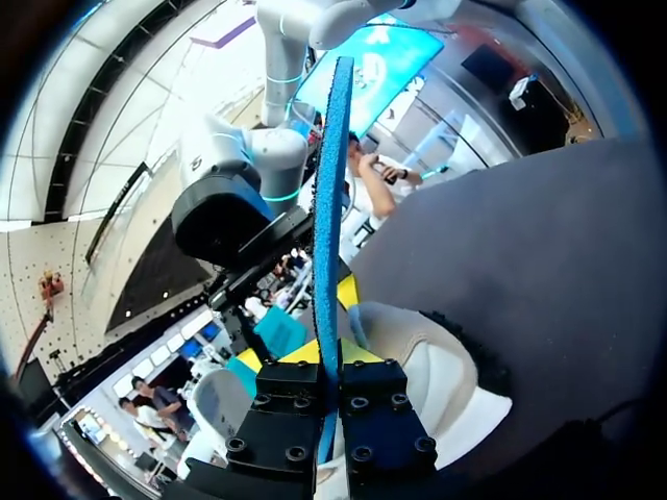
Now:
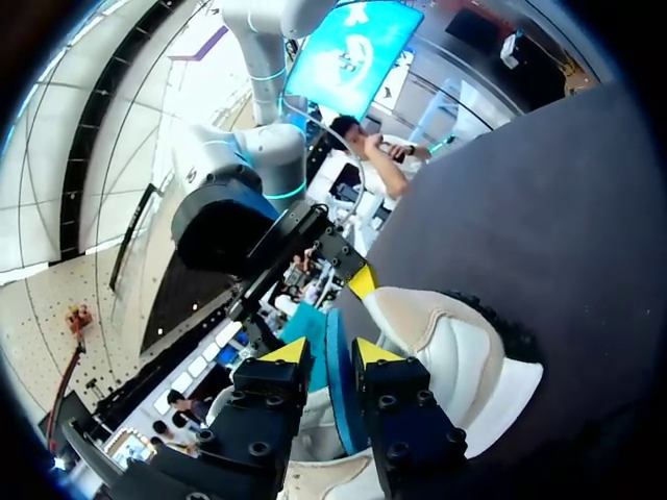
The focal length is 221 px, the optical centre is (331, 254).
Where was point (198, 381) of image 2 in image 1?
[159, 370]
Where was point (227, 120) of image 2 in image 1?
[230, 113]
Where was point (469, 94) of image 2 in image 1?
[471, 128]
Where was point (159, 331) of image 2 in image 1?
[127, 313]
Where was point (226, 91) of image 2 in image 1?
[237, 85]
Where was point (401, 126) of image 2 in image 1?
[398, 149]
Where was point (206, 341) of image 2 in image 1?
[172, 331]
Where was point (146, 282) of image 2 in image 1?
[121, 261]
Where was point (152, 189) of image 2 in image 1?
[144, 168]
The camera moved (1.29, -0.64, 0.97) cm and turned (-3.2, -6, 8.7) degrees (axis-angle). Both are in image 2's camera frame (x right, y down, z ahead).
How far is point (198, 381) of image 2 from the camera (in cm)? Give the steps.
In image 1: (159, 370)
Lens distortion: too large to triangulate
Depth ≈ 470.6 cm
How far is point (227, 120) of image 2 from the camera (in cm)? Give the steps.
In image 1: (230, 113)
Lens distortion: too large to triangulate
Depth ≈ 427.0 cm
